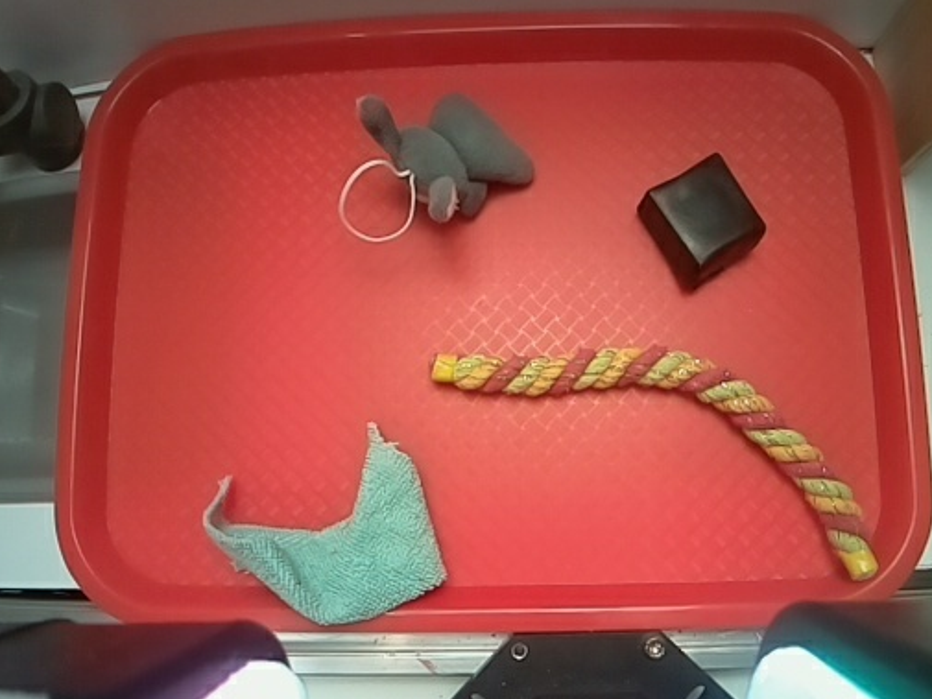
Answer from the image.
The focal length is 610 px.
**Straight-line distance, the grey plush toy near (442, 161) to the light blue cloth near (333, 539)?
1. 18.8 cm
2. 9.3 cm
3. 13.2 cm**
1

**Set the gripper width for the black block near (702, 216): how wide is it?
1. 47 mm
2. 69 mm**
1

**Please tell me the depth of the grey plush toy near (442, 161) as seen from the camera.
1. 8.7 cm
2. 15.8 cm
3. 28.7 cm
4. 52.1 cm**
3

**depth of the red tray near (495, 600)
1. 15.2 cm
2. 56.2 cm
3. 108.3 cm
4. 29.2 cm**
4

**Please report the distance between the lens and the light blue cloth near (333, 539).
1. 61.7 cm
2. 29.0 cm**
2

